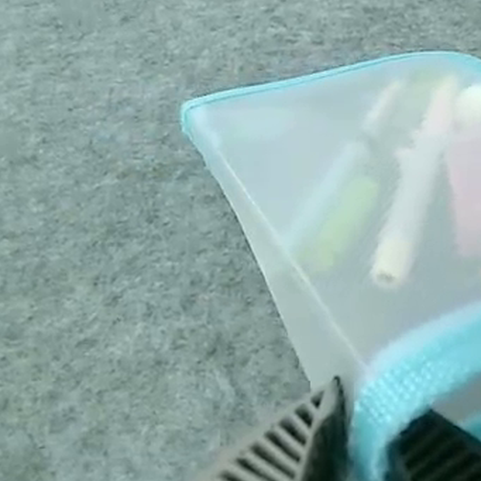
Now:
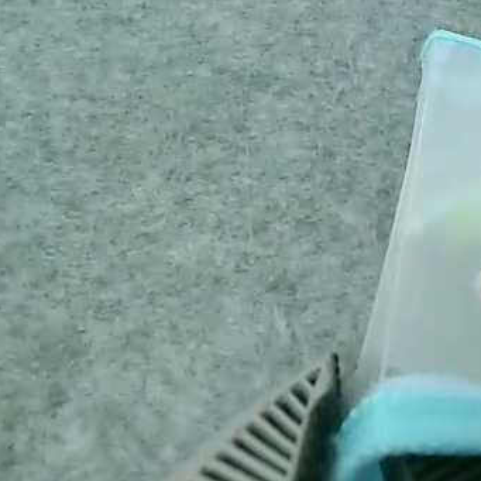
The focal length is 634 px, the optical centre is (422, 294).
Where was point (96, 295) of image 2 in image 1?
[49, 410]
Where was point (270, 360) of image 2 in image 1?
[220, 420]
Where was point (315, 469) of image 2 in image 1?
on the gripper
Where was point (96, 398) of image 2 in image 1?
out of view
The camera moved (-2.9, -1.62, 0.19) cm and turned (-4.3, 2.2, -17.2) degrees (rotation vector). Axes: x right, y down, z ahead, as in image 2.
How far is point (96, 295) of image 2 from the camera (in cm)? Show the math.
In image 1: (49, 410)
Lens distortion: small
With the camera's turn undone = (49, 410) rotated by (4.3, -2.2, 17.2) degrees = (6, 243)
Shift in x = 6 - 96 = -90 px
Pixels from centre = 6 - 422 = -416 px
Depth = (focal length * move right - pixels from centre * move ahead) / shift = (634 * (-2.9) - (-416) * 0.19) / (-90) = (-1838.6 - (-79.04)) / (-90) = -1759.56 / (-90) = 19.6 cm
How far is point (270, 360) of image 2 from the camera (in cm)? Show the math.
In image 1: (220, 420)
Lens distortion: small
With the camera's turn undone = (220, 420) rotated by (4.3, -2.2, 17.2) degrees = (174, 304)
Shift in x = 174 - 270 = -96 px
Pixels from centre = 174 - 422 = -248 px
Depth = (focal length * move right - pixels from centre * move ahead) / shift = (634 * (-2.9) - (-248) * 0.19) / (-96) = (-1838.6 - (-47.12)) / (-96) = -1791.48 / (-96) = 18.7 cm
